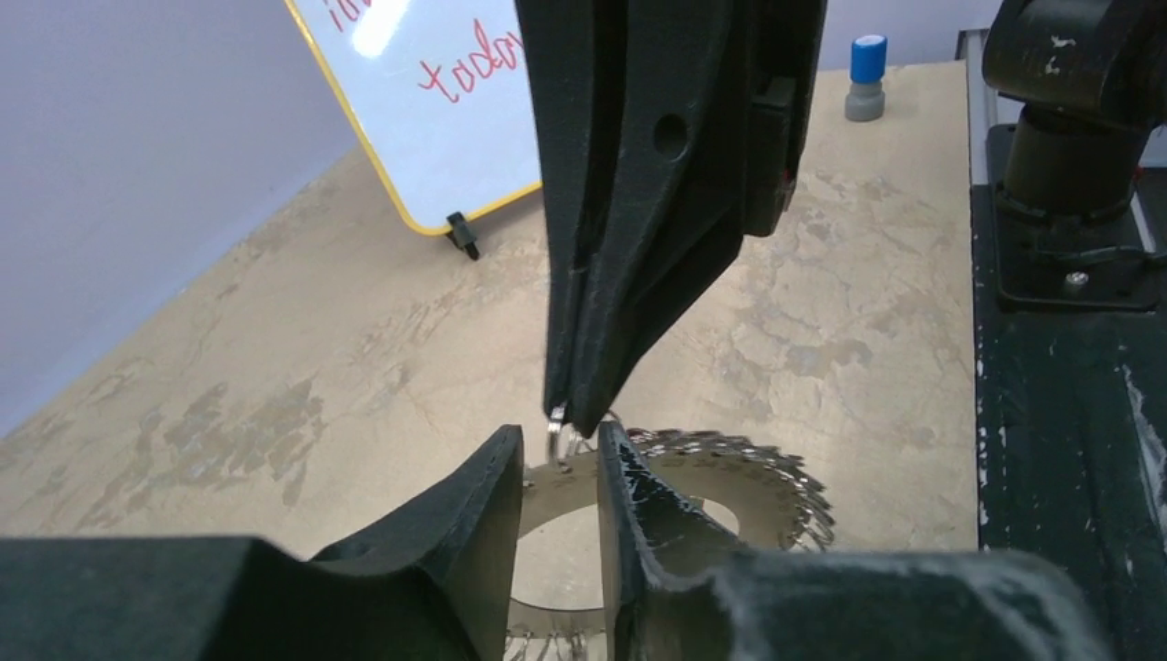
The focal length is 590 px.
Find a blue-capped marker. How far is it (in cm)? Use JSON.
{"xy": [869, 48], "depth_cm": 48.1}
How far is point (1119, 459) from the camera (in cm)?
25.7
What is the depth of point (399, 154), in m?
0.49
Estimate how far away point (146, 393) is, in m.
0.49
